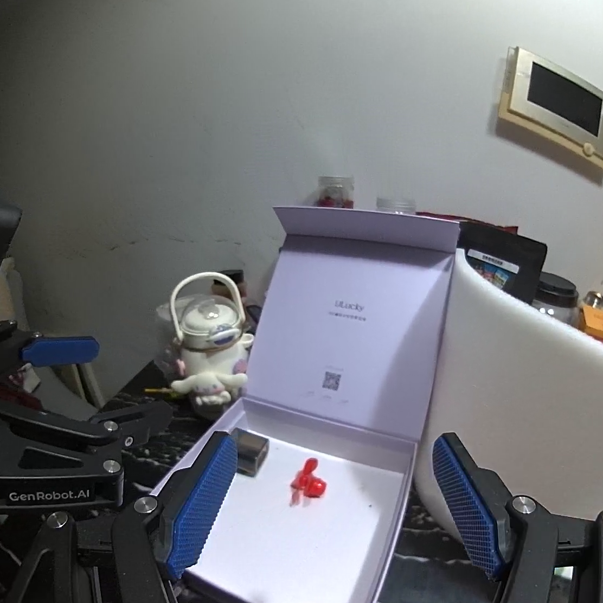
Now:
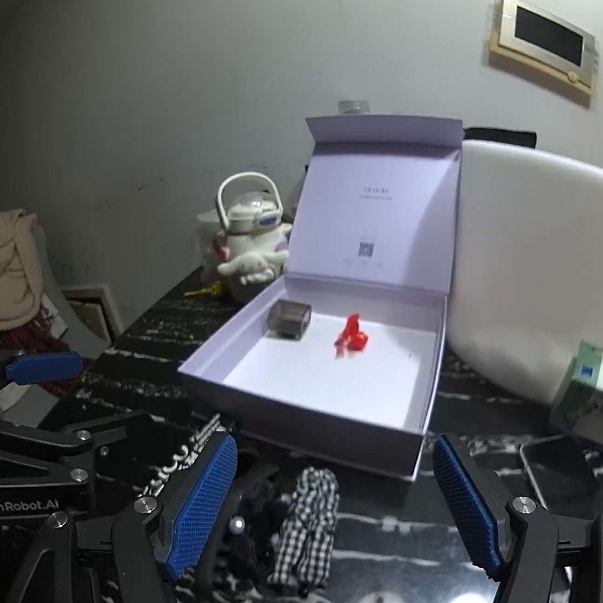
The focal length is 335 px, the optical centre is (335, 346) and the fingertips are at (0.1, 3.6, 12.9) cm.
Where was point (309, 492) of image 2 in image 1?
out of view
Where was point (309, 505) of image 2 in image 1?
out of view
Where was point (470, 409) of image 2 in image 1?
[426, 574]
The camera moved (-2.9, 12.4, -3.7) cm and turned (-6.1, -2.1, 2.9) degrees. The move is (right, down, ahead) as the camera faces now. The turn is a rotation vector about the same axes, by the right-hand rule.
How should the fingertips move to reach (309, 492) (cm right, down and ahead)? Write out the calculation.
Match in image 1: out of view, so can't triangulate
Estimated depth ≈ 21.8 cm
Right of the camera ≈ -1.8 cm
Down from the camera ≈ 10.2 cm
From the fingertips = (right, down, depth) - fingertips = (-1.8, 10.2, 21.8) - (0.1, 3.6, 12.9) = (-1.9, 6.6, 8.9) cm
Between the fingers? no
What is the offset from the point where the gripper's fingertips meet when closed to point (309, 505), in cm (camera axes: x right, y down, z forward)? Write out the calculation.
Match in image 1: out of view, so can't triangulate
Estimated depth ≈ 20.9 cm
Right of the camera ≈ -1.7 cm
Down from the camera ≈ 10.8 cm
From the fingertips = (right, down, depth) - fingertips = (-1.7, 10.8, 20.9) - (0.1, 3.6, 12.9) = (-1.8, 7.2, 8.0) cm
Between the fingers? no
